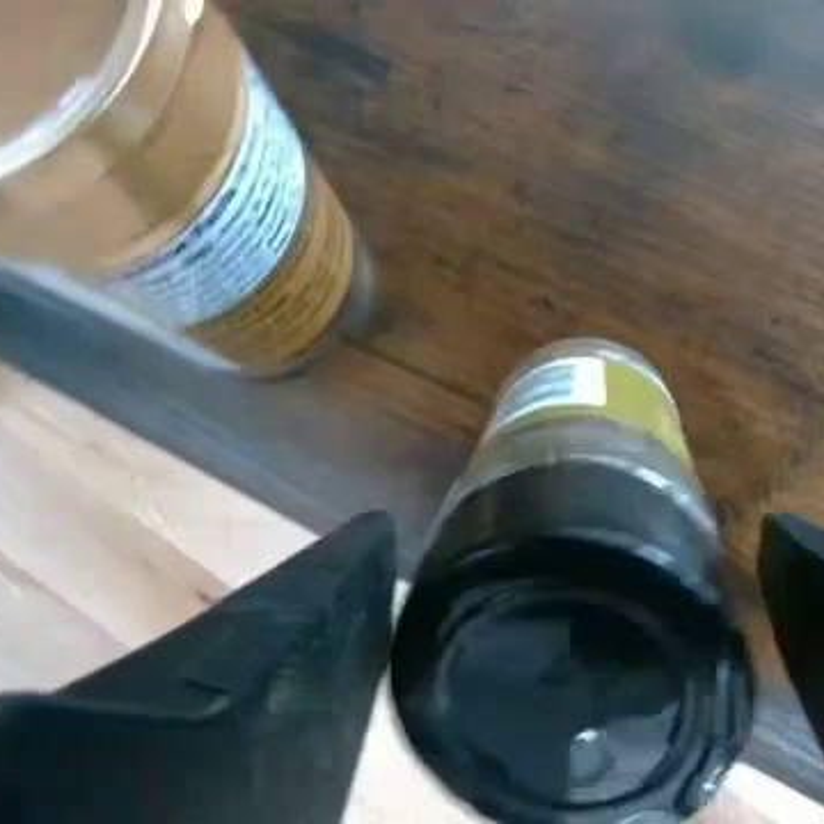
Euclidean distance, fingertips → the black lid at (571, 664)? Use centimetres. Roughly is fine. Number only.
3

